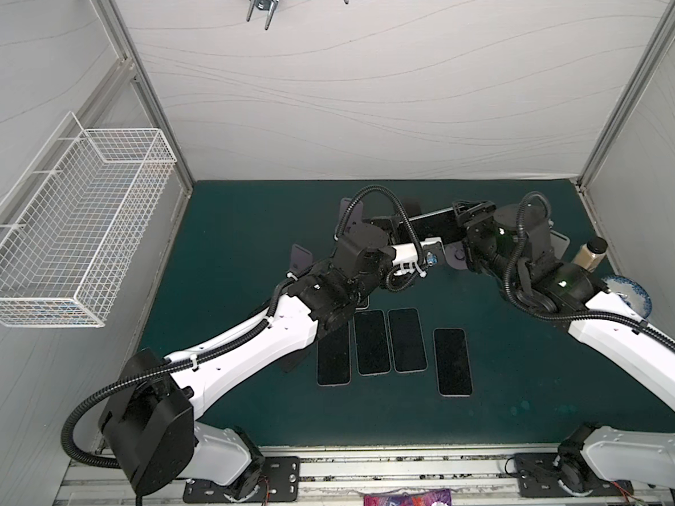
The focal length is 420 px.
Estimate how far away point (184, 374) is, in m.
0.439
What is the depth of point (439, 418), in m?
0.841
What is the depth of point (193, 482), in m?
0.745
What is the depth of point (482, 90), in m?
1.041
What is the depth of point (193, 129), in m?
1.129
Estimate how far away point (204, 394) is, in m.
0.433
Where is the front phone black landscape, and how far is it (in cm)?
(371, 337), 93.0 cm
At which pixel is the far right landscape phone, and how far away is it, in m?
(407, 342), 0.917 m
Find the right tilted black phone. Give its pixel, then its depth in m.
(454, 373), 0.874 m
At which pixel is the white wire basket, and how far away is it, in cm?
(61, 243), 70.2 cm
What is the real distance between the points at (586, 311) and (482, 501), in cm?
45.3
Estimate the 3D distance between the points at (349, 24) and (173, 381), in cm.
76.9
